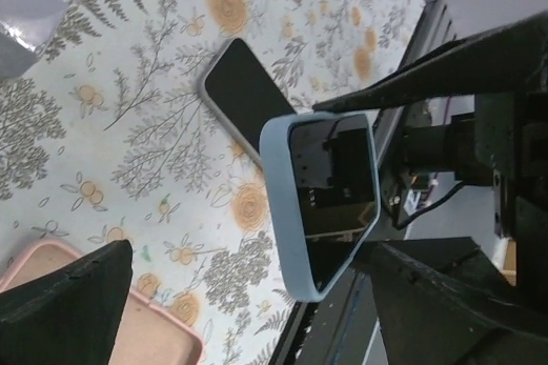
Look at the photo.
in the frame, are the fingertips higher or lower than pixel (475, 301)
higher
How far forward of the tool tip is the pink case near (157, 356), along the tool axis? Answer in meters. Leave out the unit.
0.020
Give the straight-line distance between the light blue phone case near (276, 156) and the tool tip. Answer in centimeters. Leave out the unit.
3.6
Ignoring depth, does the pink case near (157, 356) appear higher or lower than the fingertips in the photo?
lower
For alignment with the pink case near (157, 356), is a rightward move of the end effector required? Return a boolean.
false
